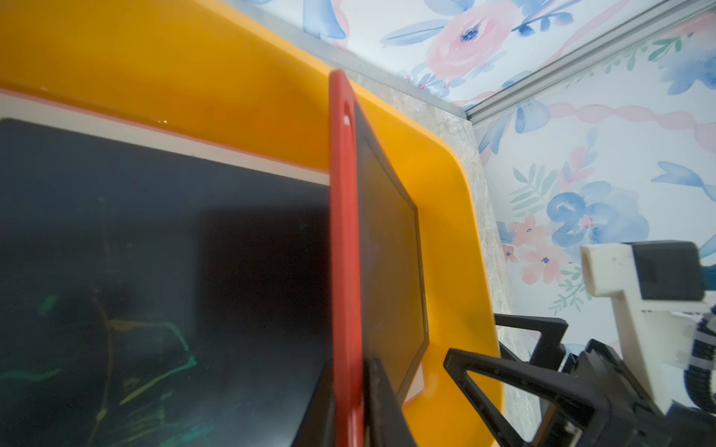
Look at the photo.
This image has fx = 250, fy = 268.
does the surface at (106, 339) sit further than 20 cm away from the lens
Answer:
no
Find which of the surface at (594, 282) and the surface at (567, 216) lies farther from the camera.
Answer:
the surface at (567, 216)
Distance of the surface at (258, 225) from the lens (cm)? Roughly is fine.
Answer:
16 cm
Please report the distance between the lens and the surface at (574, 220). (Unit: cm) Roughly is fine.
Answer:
51 cm
